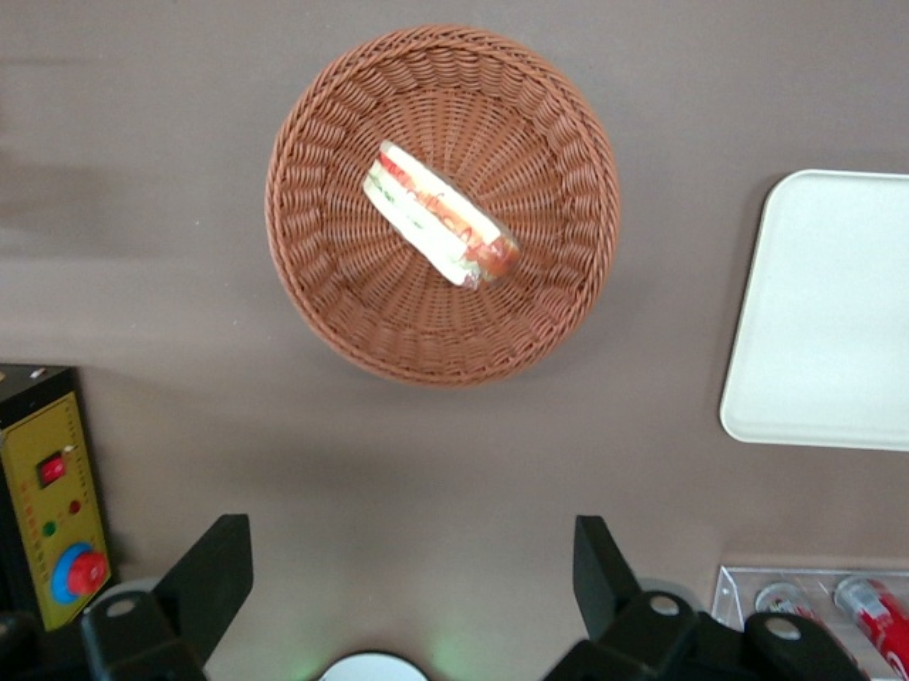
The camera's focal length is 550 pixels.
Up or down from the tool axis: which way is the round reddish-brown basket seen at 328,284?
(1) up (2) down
1
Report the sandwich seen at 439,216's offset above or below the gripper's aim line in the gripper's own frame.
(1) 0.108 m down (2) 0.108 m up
2
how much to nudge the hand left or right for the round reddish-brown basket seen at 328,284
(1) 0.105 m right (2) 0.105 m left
2
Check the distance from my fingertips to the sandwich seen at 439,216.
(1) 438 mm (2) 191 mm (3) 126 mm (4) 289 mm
4
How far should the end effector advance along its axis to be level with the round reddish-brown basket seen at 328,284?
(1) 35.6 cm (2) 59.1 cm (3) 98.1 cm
1
